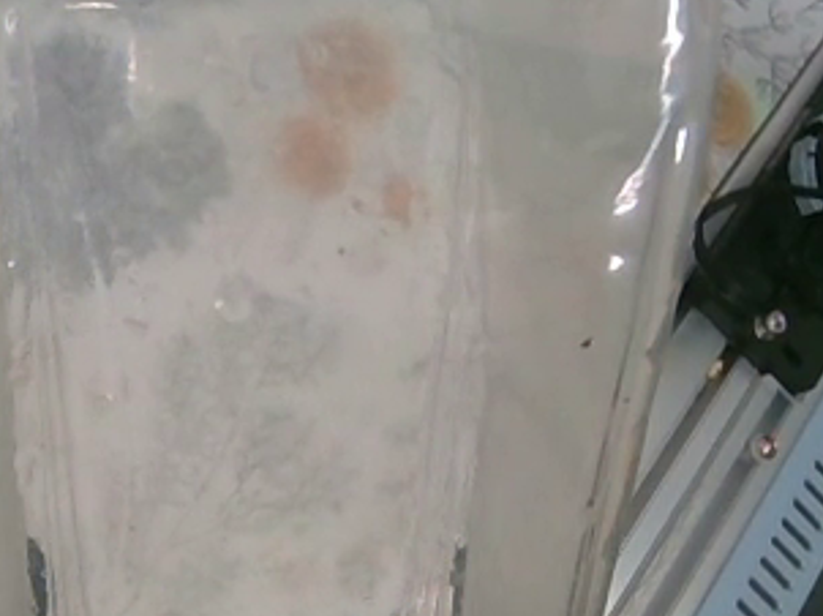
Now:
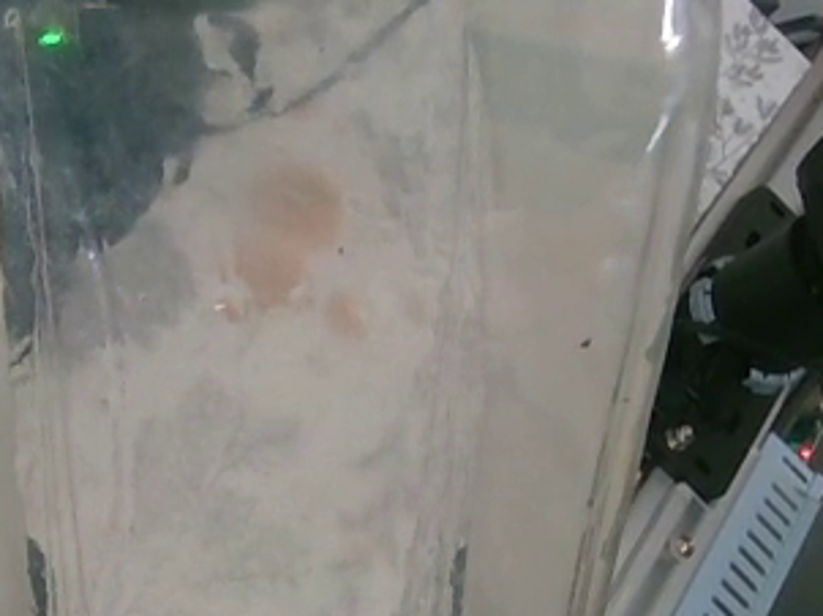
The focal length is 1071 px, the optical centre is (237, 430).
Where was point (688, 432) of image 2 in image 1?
[778, 318]
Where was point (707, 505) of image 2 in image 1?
[794, 398]
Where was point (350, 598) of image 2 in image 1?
moved
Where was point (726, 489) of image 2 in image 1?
[816, 379]
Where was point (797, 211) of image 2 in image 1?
out of view
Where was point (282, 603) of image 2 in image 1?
moved
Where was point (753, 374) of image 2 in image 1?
out of view
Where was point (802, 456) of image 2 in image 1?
out of view
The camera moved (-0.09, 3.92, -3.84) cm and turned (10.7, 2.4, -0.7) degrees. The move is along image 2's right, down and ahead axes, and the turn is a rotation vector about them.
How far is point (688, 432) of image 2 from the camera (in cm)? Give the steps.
Same point in image 1: (778, 318)
Lens distortion: small
Without the rotation = (778, 318) rotated by (-10.7, -2.4, 0.7) degrees = (722, 525)
Parallax in y = 525 − 432 = 93 px
Pixels from centre = 525 − 430 = 95 px
Depth = (focal length × move down − pixels from centre × move ahead) ÷ parallax = (1071 × 3.92 − 95 × (-3.84)) ÷ 93 = (4198.32 − (-364.8)) ÷ 93 = 4563.12 ÷ 93 = 49.1 cm
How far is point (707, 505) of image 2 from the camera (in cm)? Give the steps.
Same point in image 1: (794, 398)
Lens distortion: small
Without the rotation = (794, 398) rotated by (-10.7, -2.4, 0.7) degrees = (744, 605)
Parallax in y = 605 − 505 = 100 px
Pixels from centre = 605 − 430 = 175 px
Depth = (focal length × move down − pixels from centre × move ahead) ÷ parallax = (1071 × 3.92 − 175 × (-3.84)) ÷ 100 = (4198.32 − (-672)) ÷ 100 = 4870.32 ÷ 100 = 48.7 cm
